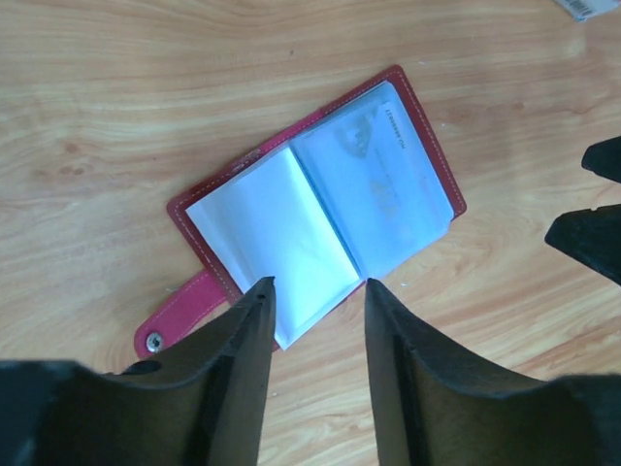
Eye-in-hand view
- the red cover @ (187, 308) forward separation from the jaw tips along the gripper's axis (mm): 29
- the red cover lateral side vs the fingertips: left
